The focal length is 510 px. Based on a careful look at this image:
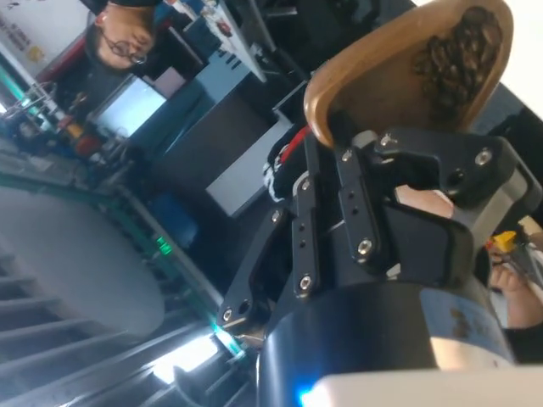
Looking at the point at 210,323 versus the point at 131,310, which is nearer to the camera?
the point at 131,310

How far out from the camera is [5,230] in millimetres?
2946

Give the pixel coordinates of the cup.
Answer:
(458, 47)

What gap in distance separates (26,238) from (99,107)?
4.276 ft

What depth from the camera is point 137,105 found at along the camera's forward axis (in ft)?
13.22

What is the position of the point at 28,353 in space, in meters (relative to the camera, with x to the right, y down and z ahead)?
(-1.198, 0.689, 2.544)

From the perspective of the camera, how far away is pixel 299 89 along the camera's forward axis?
406.9cm

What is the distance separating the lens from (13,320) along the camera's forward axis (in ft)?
8.66

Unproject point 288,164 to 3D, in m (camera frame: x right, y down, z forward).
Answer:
(0.071, -0.224, 2.387)

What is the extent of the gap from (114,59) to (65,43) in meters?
2.18

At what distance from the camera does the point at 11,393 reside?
2284mm

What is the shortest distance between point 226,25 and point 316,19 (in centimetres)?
41.2

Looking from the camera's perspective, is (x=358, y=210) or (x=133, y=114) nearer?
(x=358, y=210)

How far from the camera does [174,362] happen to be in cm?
336.1

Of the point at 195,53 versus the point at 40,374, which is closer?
the point at 40,374

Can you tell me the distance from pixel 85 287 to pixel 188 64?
4.750 ft

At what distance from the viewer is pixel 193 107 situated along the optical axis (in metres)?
4.13

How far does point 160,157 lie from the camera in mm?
4266
